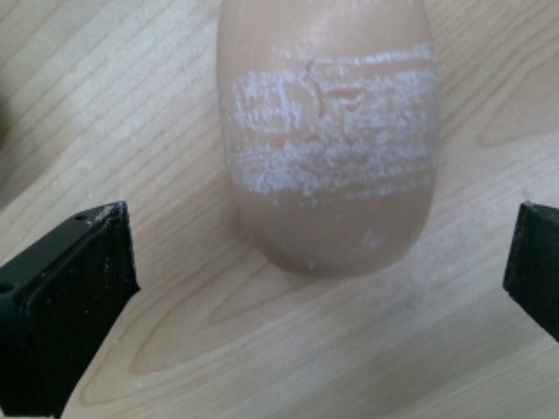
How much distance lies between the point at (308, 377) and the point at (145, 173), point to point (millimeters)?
95 mm
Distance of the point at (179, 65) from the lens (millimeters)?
114 mm
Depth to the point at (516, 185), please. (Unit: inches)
4.7 in
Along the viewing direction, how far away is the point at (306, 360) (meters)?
0.141 m
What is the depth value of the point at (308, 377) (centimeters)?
14.3 cm
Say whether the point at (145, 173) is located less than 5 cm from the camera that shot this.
no
